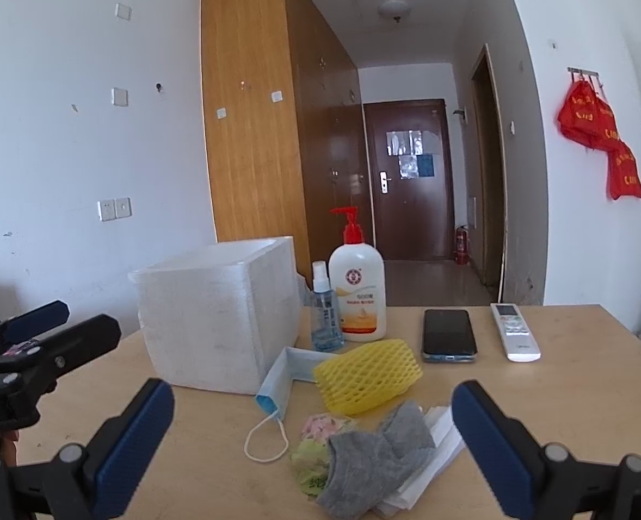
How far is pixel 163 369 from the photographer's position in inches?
15.56

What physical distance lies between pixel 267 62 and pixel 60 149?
3.989 feet

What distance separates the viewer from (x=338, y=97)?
2708 millimetres

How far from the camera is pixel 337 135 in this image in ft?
8.515

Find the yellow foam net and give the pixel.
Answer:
(369, 375)

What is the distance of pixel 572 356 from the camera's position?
35.0 centimetres

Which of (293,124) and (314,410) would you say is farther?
(293,124)

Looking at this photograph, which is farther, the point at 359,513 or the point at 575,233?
the point at 575,233

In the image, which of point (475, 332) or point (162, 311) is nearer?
point (162, 311)

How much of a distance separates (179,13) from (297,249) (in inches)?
65.95

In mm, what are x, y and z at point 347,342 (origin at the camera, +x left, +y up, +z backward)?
(-42, -124, -493)

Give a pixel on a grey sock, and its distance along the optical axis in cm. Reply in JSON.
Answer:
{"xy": [380, 465], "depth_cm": 21.1}

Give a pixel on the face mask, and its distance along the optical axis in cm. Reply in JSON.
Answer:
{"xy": [276, 386], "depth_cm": 33.4}

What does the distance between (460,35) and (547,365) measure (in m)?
3.479

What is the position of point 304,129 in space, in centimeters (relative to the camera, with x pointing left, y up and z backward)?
(8.6, 75.7, -182.8)

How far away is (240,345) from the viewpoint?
35.6cm

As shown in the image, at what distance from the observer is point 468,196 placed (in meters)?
3.650

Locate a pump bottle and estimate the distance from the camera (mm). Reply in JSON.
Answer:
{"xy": [358, 296], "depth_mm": 475}

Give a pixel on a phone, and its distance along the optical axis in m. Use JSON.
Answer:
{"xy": [448, 334], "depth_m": 0.451}

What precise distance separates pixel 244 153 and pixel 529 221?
1684 mm

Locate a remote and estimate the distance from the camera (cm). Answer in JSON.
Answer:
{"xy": [516, 332], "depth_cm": 41.0}

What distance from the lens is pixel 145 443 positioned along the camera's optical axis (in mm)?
75

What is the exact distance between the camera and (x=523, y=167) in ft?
5.456
